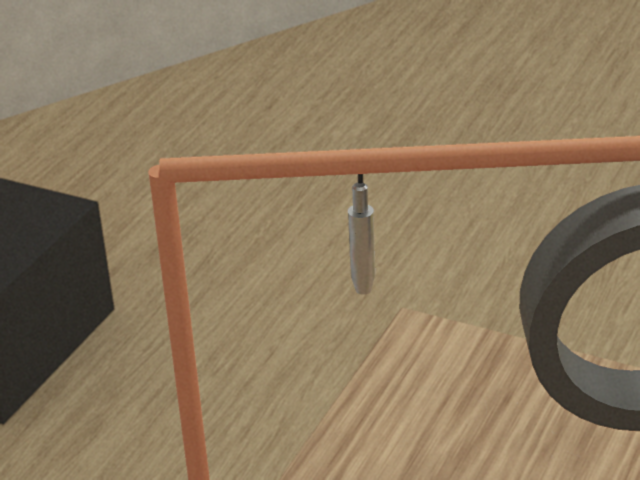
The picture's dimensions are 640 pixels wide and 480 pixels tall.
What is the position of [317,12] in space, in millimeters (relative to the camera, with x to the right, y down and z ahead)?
(-6, -526, 3472)

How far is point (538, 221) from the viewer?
2752mm

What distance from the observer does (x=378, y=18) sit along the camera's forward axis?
11.385 feet

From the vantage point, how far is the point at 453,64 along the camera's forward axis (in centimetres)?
326.8

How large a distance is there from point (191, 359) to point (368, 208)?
3.70 inches

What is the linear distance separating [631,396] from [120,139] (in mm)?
2565

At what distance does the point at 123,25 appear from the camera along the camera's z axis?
10.529ft

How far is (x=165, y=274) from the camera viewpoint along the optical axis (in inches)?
21.59

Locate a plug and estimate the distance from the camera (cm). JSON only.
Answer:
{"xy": [361, 240], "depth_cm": 53.8}

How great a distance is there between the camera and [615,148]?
20.53 inches

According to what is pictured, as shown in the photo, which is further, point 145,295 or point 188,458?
point 145,295

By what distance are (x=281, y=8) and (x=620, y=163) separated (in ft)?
3.022

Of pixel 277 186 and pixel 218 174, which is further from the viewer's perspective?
pixel 277 186

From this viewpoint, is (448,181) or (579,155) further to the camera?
(448,181)

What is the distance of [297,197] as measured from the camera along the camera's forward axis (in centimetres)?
285.5

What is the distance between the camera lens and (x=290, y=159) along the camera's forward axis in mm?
523

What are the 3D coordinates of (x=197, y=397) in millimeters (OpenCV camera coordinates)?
(-48, 61, 583)

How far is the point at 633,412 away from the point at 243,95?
2.674 meters
